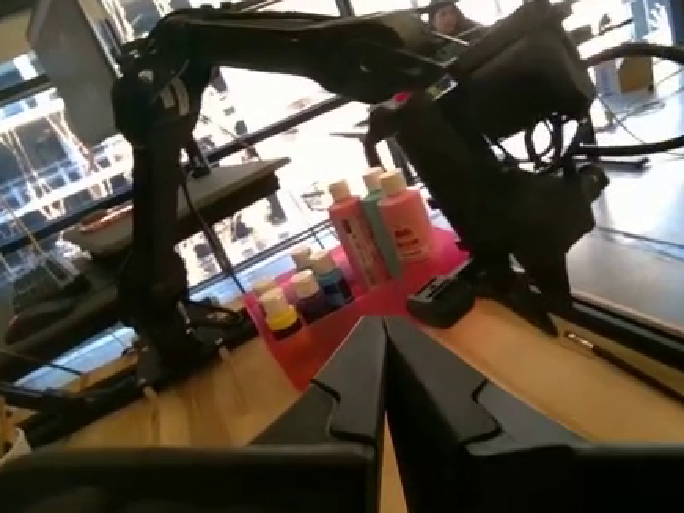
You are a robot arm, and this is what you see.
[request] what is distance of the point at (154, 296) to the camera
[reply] 63.5cm
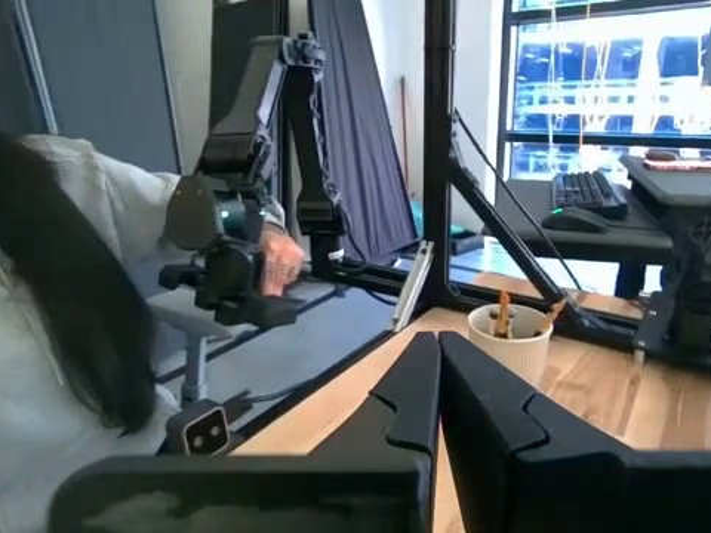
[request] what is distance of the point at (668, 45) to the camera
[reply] 283.2cm
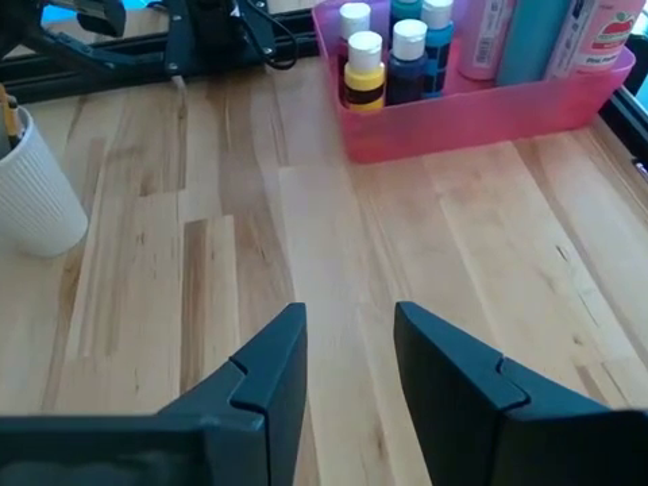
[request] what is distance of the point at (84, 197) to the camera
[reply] 41.0cm
